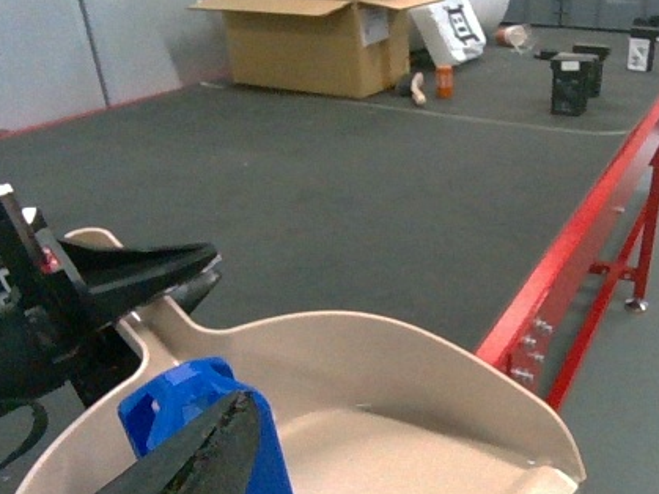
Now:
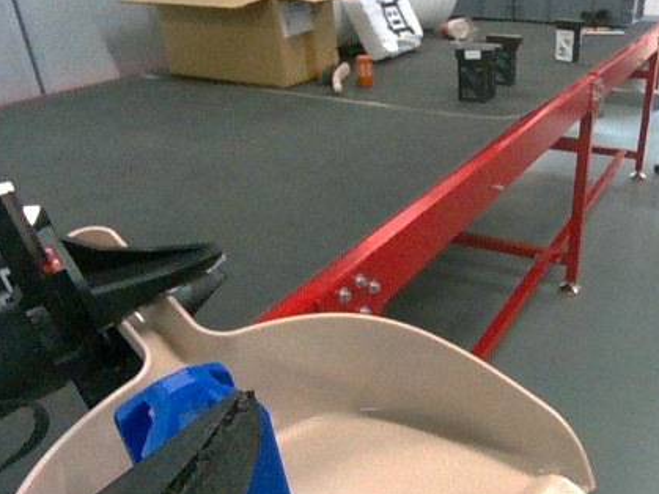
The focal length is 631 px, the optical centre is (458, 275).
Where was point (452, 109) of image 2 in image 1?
[548, 123]
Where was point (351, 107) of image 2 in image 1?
[441, 121]
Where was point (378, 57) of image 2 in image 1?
[445, 65]
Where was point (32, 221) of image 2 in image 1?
moved
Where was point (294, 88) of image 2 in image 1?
[371, 100]
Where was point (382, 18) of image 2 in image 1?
[449, 25]
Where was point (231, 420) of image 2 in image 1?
on the gripper
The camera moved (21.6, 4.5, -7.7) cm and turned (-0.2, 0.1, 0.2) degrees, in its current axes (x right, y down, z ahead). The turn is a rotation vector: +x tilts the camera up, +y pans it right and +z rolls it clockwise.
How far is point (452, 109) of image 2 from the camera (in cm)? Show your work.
In image 1: (548, 123)
Lens distortion: small
With the camera's turn undone = (548, 123) rotated by (0.2, -0.1, -0.2) degrees = (546, 120)
Disparity in x = 546 - 452 = 94 px
Pixels from centre = 546 - 458 = 88 px
Depth = (focal length * move right - pixels from centre * move ahead) / disparity = (631 * 21.6 - 88 * (-7.7)) / 94 = (13629.6 - (-677.6)) / 94 = 14307.2 / 94 = 152.2 cm
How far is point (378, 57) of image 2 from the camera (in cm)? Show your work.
In image 1: (445, 65)
Lens distortion: small
With the camera's turn undone = (445, 65) rotated by (0.2, -0.1, -0.2) degrees = (443, 63)
Disparity in x = 443 - 378 = 65 px
Pixels from centre = 443 - 458 = -15 px
Depth = (focal length * move right - pixels from centre * move ahead) / disparity = (631 * 21.6 - (-15) * (-7.7)) / 65 = (13629.6 - 115.5) / 65 = 13514.1 / 65 = 207.9 cm
